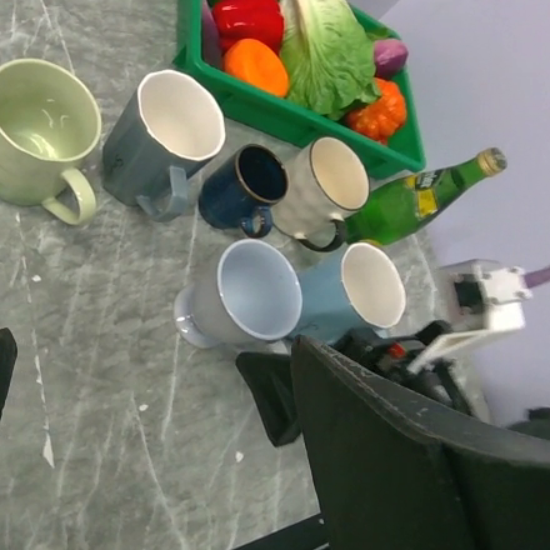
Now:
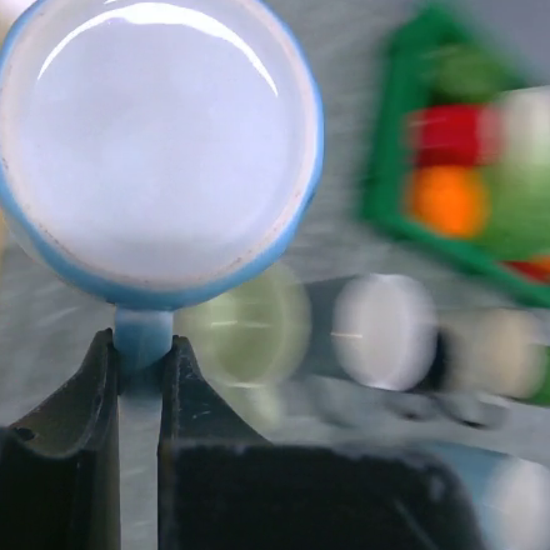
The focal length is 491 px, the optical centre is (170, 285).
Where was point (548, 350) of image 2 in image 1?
[380, 185]
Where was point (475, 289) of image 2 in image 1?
hidden
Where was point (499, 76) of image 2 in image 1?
out of view
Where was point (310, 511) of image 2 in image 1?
on the gripper
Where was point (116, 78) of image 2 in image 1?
out of view
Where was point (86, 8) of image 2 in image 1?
out of view
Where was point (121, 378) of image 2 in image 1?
on the gripper
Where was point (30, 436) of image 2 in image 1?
on the gripper
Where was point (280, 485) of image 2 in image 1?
on the gripper
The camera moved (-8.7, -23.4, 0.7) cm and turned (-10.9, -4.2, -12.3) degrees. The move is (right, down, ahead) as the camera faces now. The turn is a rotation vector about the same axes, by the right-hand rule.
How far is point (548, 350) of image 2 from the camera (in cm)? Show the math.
Match in image 1: (380, 185)
Lens distortion: small
Corrected for the turn = (380, 185) rotated by (10.9, 4.2, 12.3) degrees = (465, 134)
Shift in y = 134 - 350 = -216 px
Pixels from centre = 134 - 285 = -151 px
Depth = (focal length × move down - pixels from centre × move ahead) / shift = (491 × (-23.4) - (-151) × 0.7) / (-216) = (-11489.4 - (-105.7)) / (-216) = -11383.7 / (-216) = 52.7 cm
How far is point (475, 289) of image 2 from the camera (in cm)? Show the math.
Match in image 1: hidden, so can't triangulate
Depth by eye ≈ 58.0 cm
